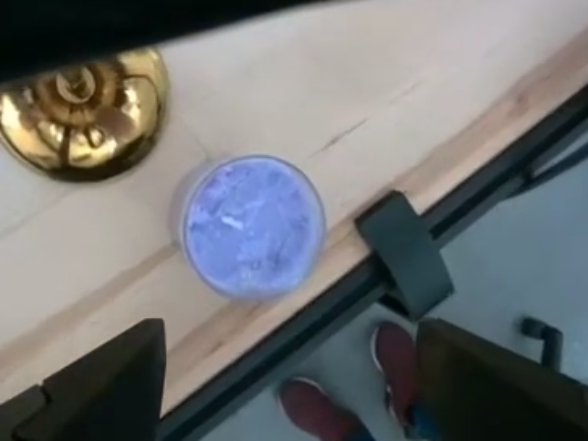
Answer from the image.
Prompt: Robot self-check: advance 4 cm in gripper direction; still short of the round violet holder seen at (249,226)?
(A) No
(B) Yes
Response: (B)

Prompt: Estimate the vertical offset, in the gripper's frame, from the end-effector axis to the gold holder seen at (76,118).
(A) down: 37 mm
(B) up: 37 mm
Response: (B)

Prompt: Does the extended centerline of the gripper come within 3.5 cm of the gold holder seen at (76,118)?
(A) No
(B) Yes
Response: (A)

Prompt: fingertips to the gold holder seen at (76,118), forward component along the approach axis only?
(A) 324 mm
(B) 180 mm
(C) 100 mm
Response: (C)

